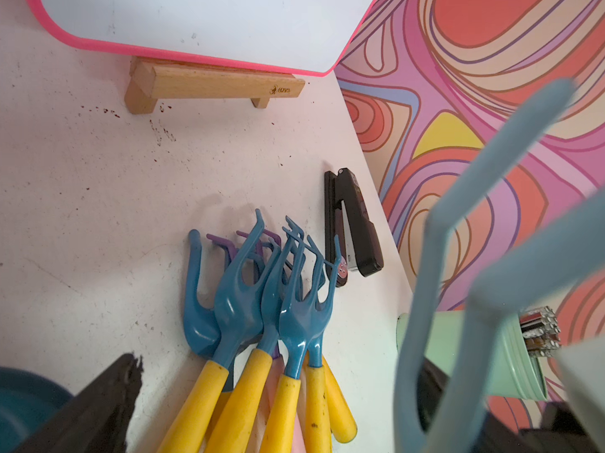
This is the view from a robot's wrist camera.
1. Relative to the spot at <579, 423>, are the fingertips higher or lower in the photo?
higher
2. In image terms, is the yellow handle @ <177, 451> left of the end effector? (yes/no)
yes
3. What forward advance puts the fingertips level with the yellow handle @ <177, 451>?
24 mm
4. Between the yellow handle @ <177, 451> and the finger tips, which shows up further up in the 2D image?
the finger tips
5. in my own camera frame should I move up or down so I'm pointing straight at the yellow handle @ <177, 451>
down
